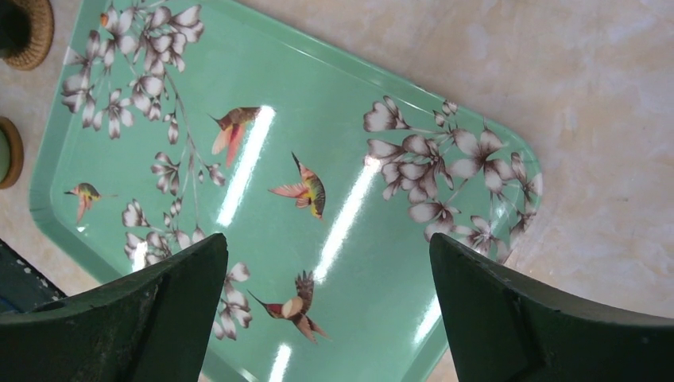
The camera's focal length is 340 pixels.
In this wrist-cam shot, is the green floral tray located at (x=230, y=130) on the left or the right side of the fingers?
left
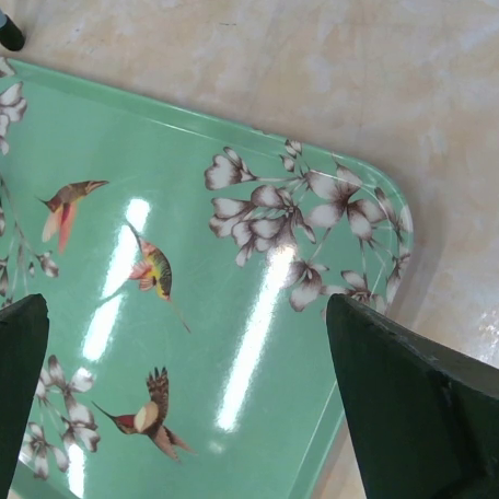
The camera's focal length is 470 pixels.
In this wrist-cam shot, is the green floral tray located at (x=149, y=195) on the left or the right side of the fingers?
left
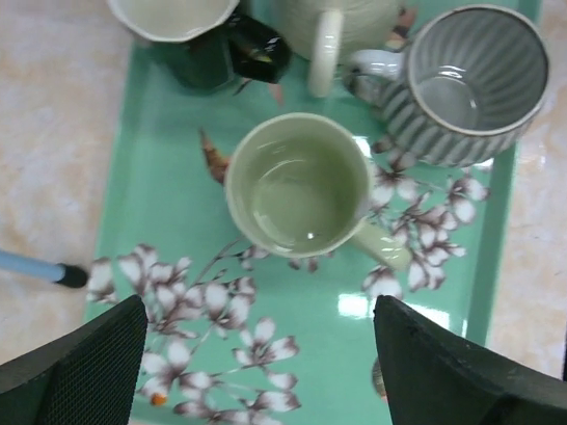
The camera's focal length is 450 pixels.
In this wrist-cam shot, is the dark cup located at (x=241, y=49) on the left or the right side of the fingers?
left
